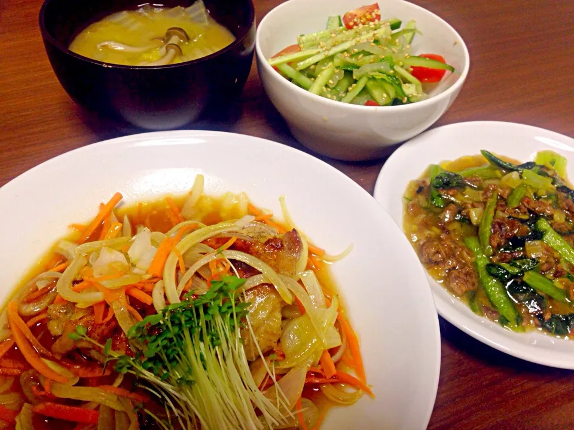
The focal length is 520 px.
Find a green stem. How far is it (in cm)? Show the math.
Position in the image: (487, 224)
Opposite edges: (484, 252), (493, 192)
Apparent size = sqrt((493 - 484)^2 + (252 - 192)^2) = 61 px
Real size: about 3.6 cm
Distance from the camera = focal length * real size / apparent size = 520 * 3.6 / 61 = 30.7 cm
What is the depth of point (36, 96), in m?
0.37
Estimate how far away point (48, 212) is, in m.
0.28
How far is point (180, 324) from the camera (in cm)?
23.1
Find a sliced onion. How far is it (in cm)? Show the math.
Position in the image: (183, 249)
Opposite edges: (165, 295), (224, 221)
Apparent size = sqrt((224 - 165)^2 + (295 - 221)^2) = 95 px
Real size: about 4.8 cm
Distance from the camera = focal length * real size / apparent size = 520 * 4.8 / 95 = 26.3 cm
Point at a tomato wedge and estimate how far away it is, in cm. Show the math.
Position in the image: (428, 71)
Opposite edges: (417, 78), (444, 60)
Apparent size = sqrt((444 - 417)^2 + (78 - 60)^2) = 32 px
Real size: about 2.3 cm
Distance from the camera = focal length * real size / apparent size = 520 * 2.3 / 32 = 37.4 cm
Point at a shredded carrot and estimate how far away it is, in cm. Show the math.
Position in the image: (33, 354)
Opposite edges: (8, 317), (61, 383)
Apparent size = sqrt((61 - 8)^2 + (383 - 317)^2) = 85 px
Real size: about 3.9 cm
Distance from the camera = focal length * real size / apparent size = 520 * 3.9 / 85 = 23.9 cm
